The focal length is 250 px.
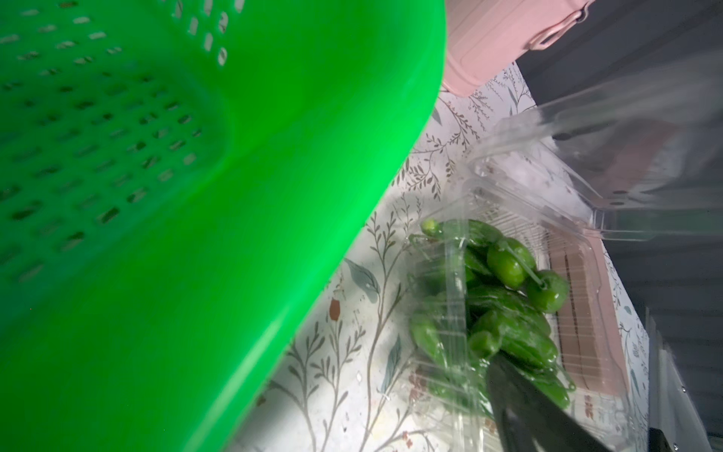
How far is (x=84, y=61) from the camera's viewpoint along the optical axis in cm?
9.7

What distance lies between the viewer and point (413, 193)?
0.613ft

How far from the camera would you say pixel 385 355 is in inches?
5.59

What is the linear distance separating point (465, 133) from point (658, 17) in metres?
0.33

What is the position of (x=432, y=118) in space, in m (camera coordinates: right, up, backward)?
(0.063, 0.088, -0.223)

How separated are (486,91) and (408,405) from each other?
1.021 feet

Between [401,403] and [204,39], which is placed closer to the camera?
[204,39]

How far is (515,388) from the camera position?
77 mm

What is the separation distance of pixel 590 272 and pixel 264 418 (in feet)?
1.04

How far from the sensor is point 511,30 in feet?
0.65

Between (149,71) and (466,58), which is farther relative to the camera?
(466,58)

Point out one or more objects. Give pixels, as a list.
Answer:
- basket [196, 195]

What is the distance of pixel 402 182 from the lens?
182 millimetres

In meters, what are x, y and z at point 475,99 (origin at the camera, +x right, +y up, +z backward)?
(0.125, 0.129, -0.277)

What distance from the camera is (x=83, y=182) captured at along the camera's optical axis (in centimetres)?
8.9

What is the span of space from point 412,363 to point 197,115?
0.17 meters

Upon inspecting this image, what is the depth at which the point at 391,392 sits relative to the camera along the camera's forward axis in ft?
0.46

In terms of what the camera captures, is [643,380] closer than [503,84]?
No
